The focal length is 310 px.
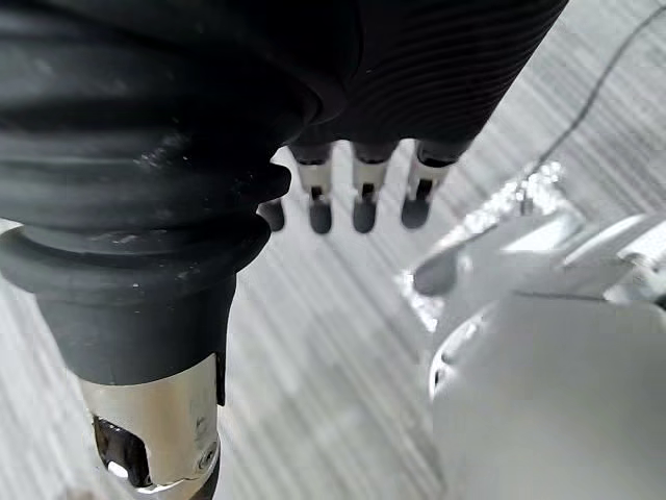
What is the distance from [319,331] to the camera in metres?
0.63

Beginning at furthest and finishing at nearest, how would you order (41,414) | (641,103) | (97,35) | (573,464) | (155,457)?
(41,414), (641,103), (573,464), (155,457), (97,35)

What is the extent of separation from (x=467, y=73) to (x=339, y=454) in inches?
27.17

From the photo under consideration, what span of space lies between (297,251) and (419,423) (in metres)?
0.39

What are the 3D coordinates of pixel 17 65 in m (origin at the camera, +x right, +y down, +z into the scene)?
(-0.035, -0.022, 0.035)

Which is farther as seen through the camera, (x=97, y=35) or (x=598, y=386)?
(x=598, y=386)

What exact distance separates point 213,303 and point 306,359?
1.980ft

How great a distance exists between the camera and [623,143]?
0.51m

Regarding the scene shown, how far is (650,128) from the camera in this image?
50.1cm

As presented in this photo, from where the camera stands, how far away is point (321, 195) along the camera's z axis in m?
0.18

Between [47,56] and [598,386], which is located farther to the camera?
[598,386]

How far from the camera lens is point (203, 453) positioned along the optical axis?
0.260 feet

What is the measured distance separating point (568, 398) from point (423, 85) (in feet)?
0.63

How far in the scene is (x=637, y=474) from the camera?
0.13 meters

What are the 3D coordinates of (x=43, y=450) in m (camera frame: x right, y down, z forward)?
(-0.814, 0.540, 0.897)

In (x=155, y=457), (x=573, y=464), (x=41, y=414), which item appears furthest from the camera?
(x=41, y=414)

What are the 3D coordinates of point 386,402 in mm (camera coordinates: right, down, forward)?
(114, 260, 591)

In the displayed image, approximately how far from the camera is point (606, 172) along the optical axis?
20.17 inches

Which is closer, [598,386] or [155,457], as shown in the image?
[155,457]

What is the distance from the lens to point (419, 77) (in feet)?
0.20

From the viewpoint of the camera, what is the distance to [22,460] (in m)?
0.93

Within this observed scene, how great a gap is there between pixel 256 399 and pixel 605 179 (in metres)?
0.75

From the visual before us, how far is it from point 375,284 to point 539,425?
1.390ft
